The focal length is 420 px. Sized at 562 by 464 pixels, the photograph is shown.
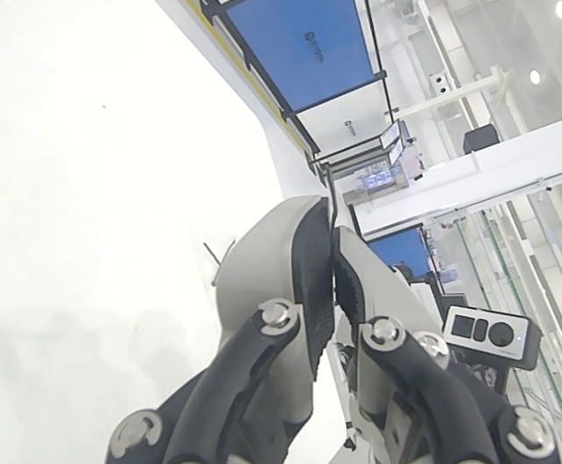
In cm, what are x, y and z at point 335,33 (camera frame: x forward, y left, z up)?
(305.2, -43.1, 155.2)

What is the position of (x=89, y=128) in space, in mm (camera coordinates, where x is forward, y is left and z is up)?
(316, 142, 77)

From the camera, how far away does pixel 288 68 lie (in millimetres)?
3348

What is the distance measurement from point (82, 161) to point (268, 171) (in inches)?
17.29

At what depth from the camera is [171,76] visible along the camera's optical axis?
470 mm

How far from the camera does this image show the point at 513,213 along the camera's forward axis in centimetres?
461.5

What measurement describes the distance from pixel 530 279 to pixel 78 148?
5.268 m

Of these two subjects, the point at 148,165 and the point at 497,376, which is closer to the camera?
the point at 497,376

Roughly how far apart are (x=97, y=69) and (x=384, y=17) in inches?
210.03

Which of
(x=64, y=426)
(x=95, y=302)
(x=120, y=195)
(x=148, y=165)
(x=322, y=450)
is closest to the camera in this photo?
(x=64, y=426)

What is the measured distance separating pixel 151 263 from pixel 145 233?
25 mm

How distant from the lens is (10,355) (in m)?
0.209

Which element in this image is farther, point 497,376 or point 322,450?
point 322,450

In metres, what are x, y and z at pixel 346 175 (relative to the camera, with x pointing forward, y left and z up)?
(4.679, -0.796, 0.670)

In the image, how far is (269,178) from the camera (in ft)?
2.346

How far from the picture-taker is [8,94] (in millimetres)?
257

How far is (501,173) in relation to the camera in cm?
306.6

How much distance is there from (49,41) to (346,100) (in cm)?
390.7

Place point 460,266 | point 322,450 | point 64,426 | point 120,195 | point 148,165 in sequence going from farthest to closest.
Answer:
point 460,266
point 322,450
point 148,165
point 120,195
point 64,426

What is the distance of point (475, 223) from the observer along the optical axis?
15.365ft

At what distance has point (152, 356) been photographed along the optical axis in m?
0.300

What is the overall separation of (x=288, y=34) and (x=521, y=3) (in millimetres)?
2712

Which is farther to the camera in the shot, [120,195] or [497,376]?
[120,195]
